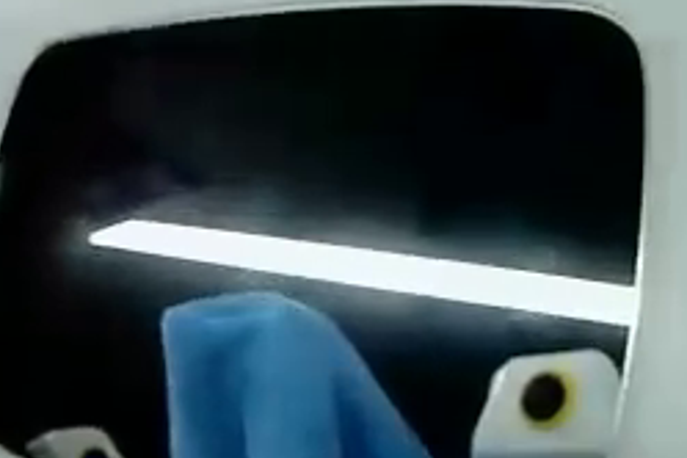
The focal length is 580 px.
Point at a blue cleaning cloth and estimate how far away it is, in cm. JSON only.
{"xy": [291, 442], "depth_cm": 11.0}
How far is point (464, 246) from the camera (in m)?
0.131
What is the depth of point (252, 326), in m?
0.125
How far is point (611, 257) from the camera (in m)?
0.115
